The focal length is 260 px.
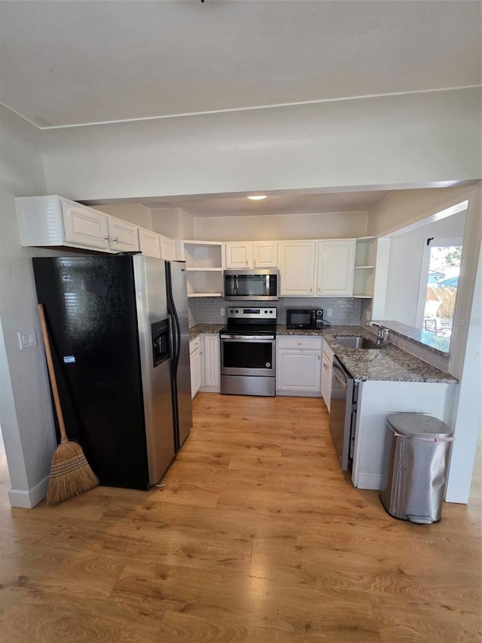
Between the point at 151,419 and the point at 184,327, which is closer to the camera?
the point at 151,419

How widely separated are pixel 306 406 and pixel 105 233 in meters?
2.92

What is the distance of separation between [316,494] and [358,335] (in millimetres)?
1937

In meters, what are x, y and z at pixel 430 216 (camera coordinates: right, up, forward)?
(1.52, 0.84, 2.12)

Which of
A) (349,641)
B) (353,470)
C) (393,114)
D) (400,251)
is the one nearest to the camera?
(349,641)

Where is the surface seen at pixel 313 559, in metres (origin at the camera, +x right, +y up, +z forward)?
(0.43, -1.40, 1.55)

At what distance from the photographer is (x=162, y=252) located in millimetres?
3146

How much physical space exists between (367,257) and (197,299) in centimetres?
256

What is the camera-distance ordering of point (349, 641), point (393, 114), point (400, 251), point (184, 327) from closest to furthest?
point (349, 641) → point (393, 114) → point (184, 327) → point (400, 251)

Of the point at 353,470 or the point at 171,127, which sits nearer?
the point at 171,127

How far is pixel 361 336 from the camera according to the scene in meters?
3.28

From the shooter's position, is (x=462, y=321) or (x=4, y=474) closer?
(x=462, y=321)

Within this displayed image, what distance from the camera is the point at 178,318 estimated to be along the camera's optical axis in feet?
7.93

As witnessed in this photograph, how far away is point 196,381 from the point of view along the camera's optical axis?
354cm

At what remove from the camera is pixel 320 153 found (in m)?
1.78

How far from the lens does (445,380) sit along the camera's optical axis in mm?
1875

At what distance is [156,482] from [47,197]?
86.5 inches

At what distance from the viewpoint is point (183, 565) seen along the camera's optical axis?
153 cm

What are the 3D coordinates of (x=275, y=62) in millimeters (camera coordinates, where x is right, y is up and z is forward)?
(161, 1216, 1241)

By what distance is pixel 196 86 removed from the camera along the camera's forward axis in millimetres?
1395

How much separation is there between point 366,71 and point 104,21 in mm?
1177

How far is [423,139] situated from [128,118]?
1881mm

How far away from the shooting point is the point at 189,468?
2.30m
